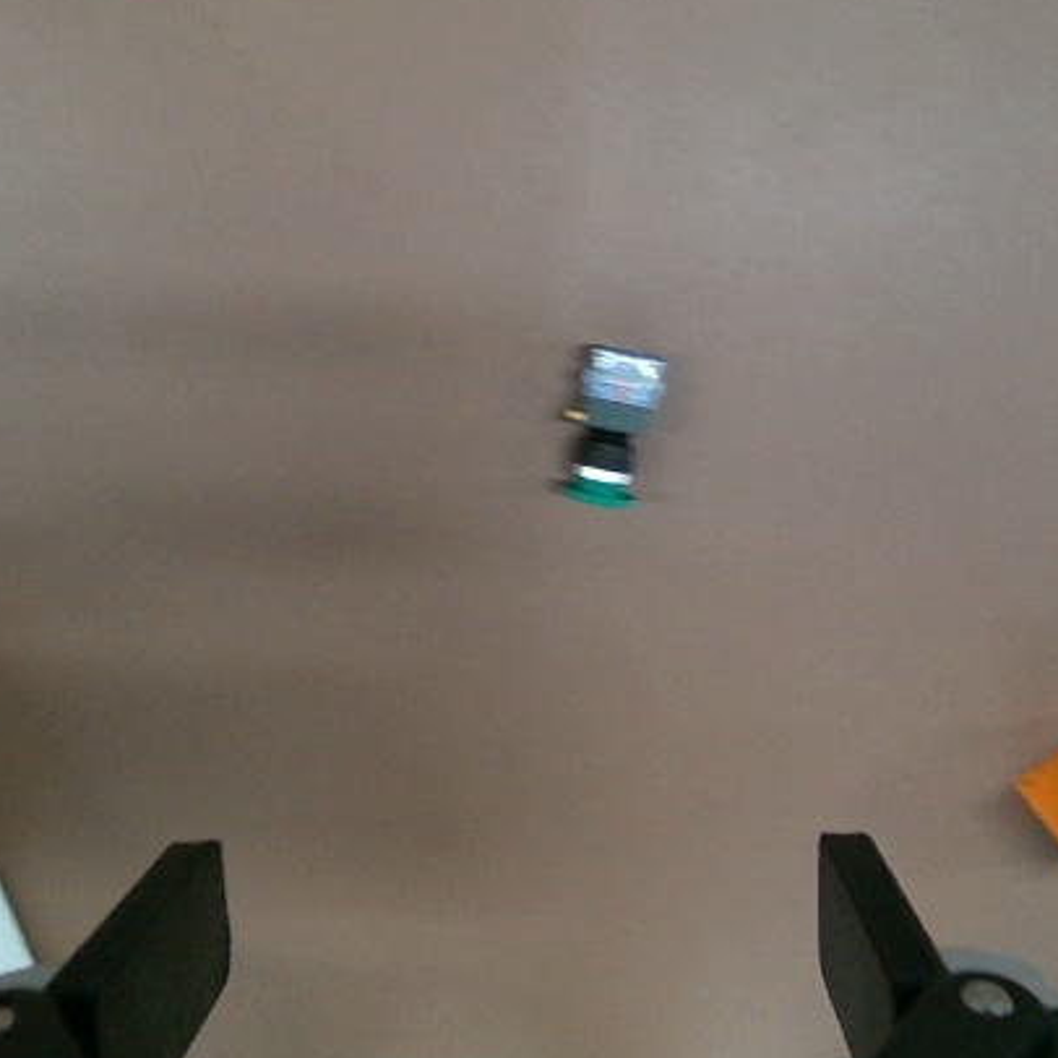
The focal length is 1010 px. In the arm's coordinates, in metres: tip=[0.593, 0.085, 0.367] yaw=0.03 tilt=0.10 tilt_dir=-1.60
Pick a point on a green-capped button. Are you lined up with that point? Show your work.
Green-capped button: pixel (611, 426)
Spot straight below the gripper: (565, 447)
Error right in the picture ~ 0.022 m
Error up in the picture ~ 0.014 m
Picture right, in the arm's axes = (cos(yaw), sin(yaw)) = (cos(0.03), sin(0.03)) = (1.000, 0.030)
Picture up, in the arm's axes = (-sin(yaw), cos(yaw)) = (-0.030, 1.000)
Move = error right * picture right + error up * picture up = 0.022 * (1.000, 0.030) + 0.014 * (-0.030, 1.000) = (0.022, 0.015) m
Target = tip + move = (0.593, 0.085) + (0.022, 0.015) = (0.615, 0.100) m
Distance to move = sqrt(0.022**2 + 0.015**2) = 0.027 m
Lined up (within 0.02 m)? 0.027 >= 0.02, so no
